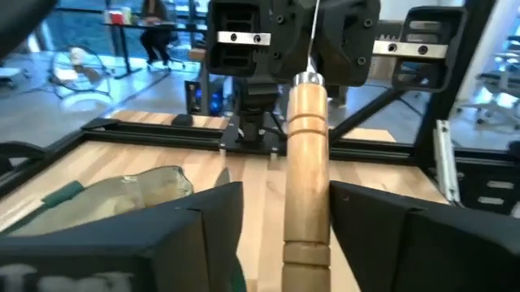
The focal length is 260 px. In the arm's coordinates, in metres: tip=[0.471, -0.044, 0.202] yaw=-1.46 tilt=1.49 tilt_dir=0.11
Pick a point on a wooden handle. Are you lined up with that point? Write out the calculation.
Wooden handle: at (305, 272)
Where the gripper would land if lowered straight down: (286, 194)
Gap right in the picture ≈ 0.005 m
Gap up in the picture ≈ -0.029 m
Picture right, in the arm's axes = (cos(yaw), sin(yaw)) = (cos(-1.46), sin(-1.46)) = (0.111, -0.994)
Picture up, in the arm's axes = (-sin(yaw), cos(yaw)) = (0.994, 0.111)
Move = gap right × picture right + gap up × picture up = 0.005 × (0.111, -0.994) + (-0.029) × (0.994, 0.111) = (-0.028, -0.008) m
Target = tip + move = (0.471, -0.044) + (-0.028, -0.008) = (0.443, -0.052) m
Length of the move = √((-0.028)² + (-0.008)²) = 0.029 m
Lined up (within 0.02 m)? 0.029 ≥ 0.02, so no
